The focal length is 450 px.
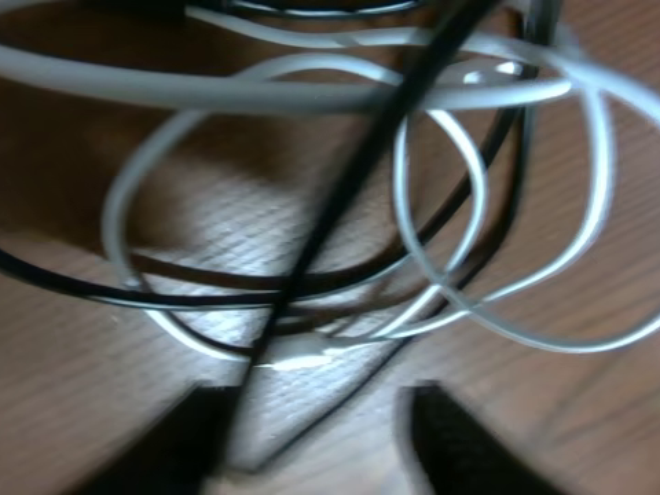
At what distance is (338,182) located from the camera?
0.129 metres

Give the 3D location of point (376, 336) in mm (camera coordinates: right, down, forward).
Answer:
(16, 31, 154)

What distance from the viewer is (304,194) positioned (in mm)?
127

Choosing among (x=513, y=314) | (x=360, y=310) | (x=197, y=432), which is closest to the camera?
(x=197, y=432)

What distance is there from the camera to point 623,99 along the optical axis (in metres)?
0.150

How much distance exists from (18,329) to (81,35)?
7.7cm

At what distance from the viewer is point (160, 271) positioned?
0.122m

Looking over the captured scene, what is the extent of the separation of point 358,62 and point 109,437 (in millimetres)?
135

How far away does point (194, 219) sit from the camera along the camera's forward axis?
12.0cm

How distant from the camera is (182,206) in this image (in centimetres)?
11.8

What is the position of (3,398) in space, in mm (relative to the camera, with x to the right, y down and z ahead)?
(-92, 42, 122)

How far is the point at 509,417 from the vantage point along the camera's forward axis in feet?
0.646

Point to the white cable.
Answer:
(219,90)

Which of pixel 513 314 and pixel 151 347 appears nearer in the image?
pixel 151 347

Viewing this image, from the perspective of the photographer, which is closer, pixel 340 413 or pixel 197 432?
pixel 197 432

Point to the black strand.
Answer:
(348, 200)

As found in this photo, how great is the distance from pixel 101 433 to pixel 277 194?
0.093m

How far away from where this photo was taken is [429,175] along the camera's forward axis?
0.451 ft

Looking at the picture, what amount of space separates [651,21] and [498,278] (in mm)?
94
